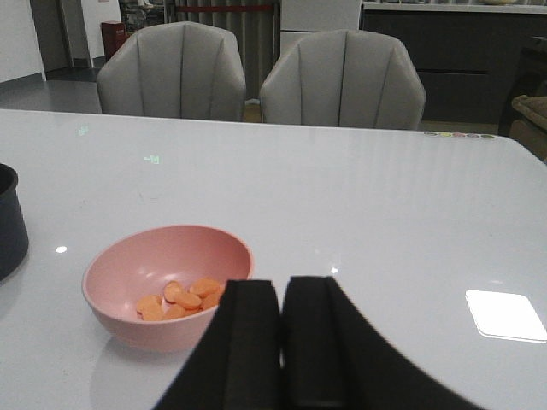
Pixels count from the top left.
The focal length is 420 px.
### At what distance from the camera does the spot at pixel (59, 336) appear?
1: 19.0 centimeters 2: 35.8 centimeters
2

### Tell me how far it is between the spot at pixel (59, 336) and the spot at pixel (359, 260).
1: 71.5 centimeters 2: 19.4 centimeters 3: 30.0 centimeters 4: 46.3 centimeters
3

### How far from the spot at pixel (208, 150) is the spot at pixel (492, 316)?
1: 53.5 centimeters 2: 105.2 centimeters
1

